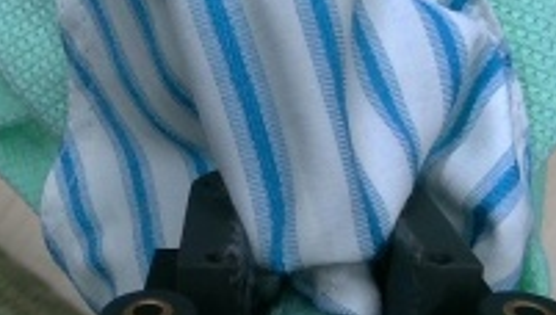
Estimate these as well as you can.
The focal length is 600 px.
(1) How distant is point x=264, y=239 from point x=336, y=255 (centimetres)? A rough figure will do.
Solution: 1
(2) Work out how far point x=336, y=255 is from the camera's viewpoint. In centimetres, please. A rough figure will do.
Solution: 8
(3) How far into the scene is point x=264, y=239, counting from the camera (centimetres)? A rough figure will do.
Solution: 9
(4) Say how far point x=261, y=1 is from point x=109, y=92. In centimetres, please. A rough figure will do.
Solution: 3
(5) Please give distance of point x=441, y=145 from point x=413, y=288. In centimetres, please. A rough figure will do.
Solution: 3
